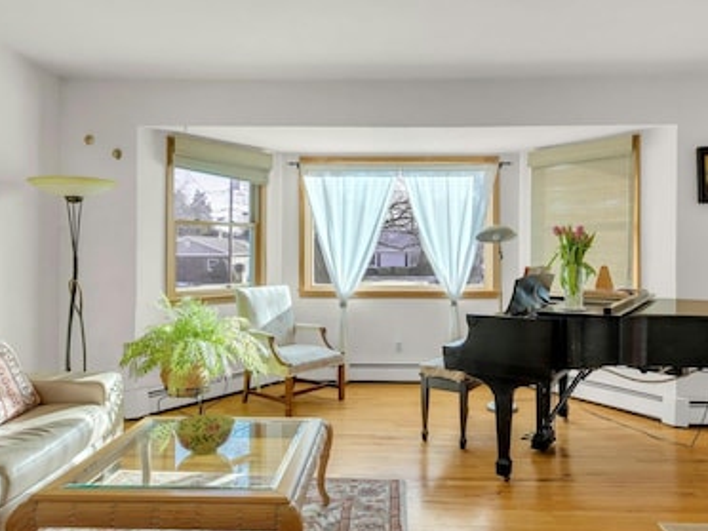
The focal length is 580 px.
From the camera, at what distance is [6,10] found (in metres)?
3.23

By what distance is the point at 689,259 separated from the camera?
418 centimetres

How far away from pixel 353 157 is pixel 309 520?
3.68m

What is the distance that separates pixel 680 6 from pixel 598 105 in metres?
1.29

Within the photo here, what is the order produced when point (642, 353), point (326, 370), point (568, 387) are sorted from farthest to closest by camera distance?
point (326, 370) > point (568, 387) > point (642, 353)

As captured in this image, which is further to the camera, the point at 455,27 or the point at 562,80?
the point at 562,80

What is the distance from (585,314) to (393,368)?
2.85 m

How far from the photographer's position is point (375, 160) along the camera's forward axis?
5.61 meters

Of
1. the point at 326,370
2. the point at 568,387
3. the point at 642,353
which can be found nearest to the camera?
the point at 642,353

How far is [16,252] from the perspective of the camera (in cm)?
401

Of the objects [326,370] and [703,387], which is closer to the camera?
[703,387]

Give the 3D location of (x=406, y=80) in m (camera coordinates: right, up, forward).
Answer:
(0.40, 1.41, 4.35)

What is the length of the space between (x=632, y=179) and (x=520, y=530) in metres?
3.02

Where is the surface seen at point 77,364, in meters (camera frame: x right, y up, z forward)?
(-2.10, -0.75, 4.49)

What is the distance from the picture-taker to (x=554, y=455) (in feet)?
11.9

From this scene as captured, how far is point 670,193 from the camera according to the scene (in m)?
4.23

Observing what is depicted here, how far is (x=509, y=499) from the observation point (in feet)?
9.83

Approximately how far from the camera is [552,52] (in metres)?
3.69

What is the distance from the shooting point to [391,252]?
582 centimetres

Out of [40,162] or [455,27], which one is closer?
[455,27]

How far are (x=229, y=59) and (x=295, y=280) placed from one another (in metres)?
2.43

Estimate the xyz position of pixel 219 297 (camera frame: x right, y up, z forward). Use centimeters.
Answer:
(-118, -28, 519)

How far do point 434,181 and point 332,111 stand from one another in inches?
61.3
